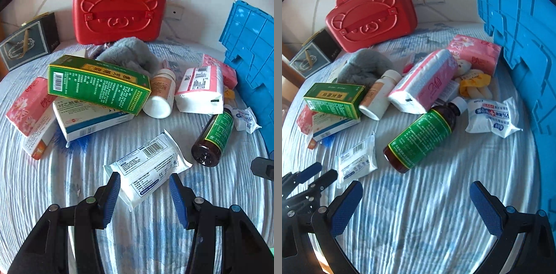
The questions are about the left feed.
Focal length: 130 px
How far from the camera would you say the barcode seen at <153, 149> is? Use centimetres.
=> Roughly 17.5 centimeters from the viewpoint.
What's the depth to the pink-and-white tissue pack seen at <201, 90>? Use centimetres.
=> Around 18.2 centimeters.
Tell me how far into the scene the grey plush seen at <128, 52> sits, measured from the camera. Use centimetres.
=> 19.5 centimeters or so.
